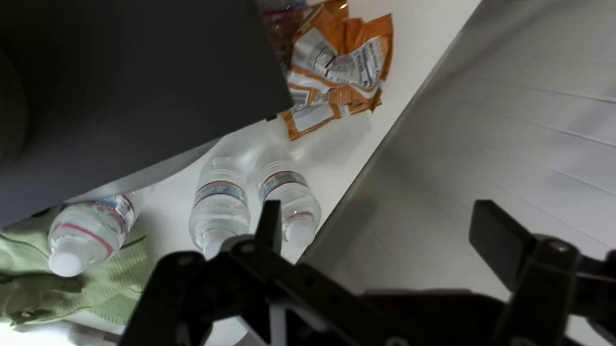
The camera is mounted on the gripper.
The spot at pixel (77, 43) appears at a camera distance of 23.3 centimeters.
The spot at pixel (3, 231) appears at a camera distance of 39.6 centimeters.
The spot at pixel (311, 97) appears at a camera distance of 43.1 centimeters.
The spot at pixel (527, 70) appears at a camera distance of 92.6 centimeters.
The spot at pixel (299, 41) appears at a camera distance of 38.1 centimeters.
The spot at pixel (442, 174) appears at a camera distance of 101.0 centimeters.
